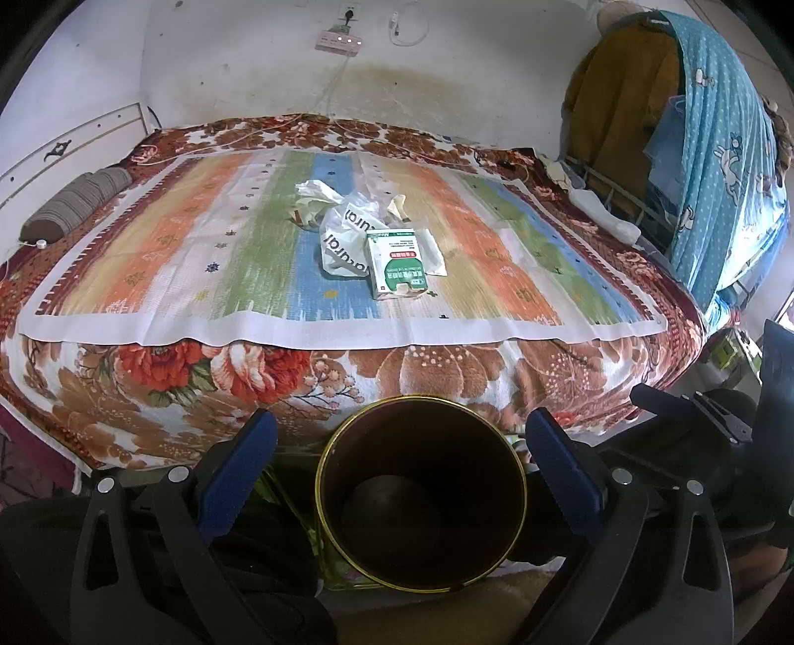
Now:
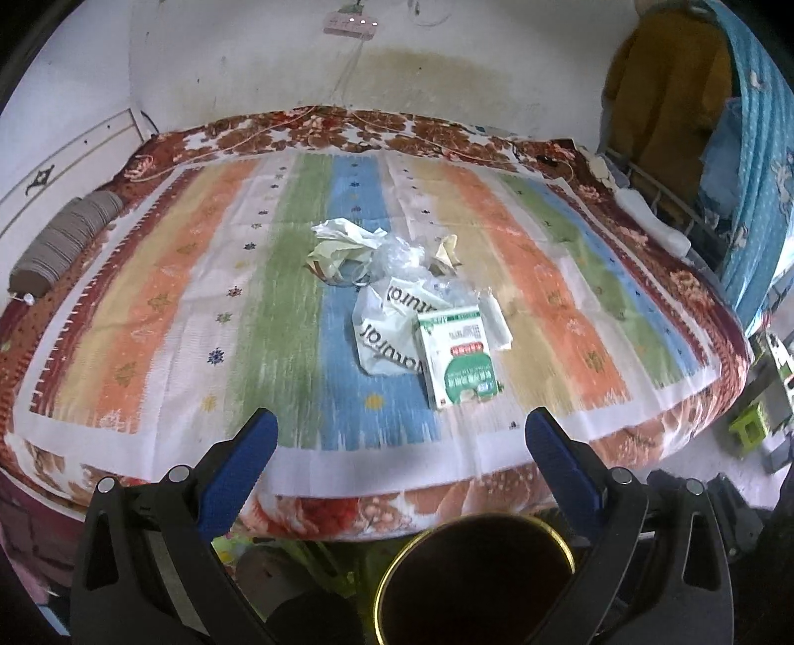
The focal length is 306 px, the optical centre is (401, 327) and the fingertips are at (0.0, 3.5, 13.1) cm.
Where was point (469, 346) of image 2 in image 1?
[404, 253]
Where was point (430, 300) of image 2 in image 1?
[377, 226]
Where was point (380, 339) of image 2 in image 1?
[339, 246]
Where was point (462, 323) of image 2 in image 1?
[400, 238]
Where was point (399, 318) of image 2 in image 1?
[353, 232]
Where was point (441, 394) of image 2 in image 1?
[381, 283]
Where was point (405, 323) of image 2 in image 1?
[357, 237]
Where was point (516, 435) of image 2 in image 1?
[446, 323]
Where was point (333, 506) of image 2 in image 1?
[290, 359]
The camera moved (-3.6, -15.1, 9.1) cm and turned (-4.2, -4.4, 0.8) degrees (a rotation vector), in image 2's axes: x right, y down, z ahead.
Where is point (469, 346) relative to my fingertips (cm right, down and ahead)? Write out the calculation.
Same point in image 1: (404, 253)
Lens distortion: small
With the camera's turn undone = (404, 253) rotated by (4.2, 4.4, -0.8) degrees = (427, 228)
Disparity in y = 228 - 346 = -118 px
Pixels from centre = 228 - 327 = -99 px
Depth = (focal length * move down - pixels from centre * move ahead) / disparity = (306 * (-15.1) - (-99) * 9.1) / (-118) = (-4620.6 - (-900.9)) / (-118) = -3719.7 / (-118) = 31.5 cm
Right of the camera = (x - centre x) * depth / focal length = (469 - 401) * 31.5 / 306 = 7.0 cm
Down from the camera = (y - centre y) * depth / focal length = (346 - 327) * 31.5 / 306 = 2.0 cm
Offset = (right, down, depth) - fingertips = (7.0, 2.0, 31.5) - (0.0, 3.5, 13.1) = (7.0, -1.5, 18.4) cm
If I closed now, would that point be between the fingertips? no
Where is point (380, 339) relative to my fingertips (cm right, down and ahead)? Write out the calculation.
Same point in image 1: (339, 246)
Lens distortion: small
With the camera's turn undone = (339, 246) rotated by (4.2, 4.4, -0.8) degrees = (361, 223)
Disparity in y = 223 - 339 = -116 px
Pixels from centre = 223 - 327 = -104 px
Depth = (focal length * move down - pixels from centre * move ahead) / disparity = (306 * (-15.1) - (-104) * 9.1) / (-116) = (-4620.6 - (-946.4)) / (-116) = -3674.2 / (-116) = 31.7 cm
Right of the camera = (x - centre x) * depth / focal length = (380 - 401) * 31.7 / 306 = -2.2 cm
Down from the camera = (y - centre y) * depth / focal length = (339 - 327) * 31.7 / 306 = 1.2 cm
Offset = (right, down, depth) - fingertips = (-2.2, 1.2, 31.7) - (0.0, 3.5, 13.1) = (-2.2, -2.3, 18.6) cm
If I closed now, would that point be between the fingertips? no
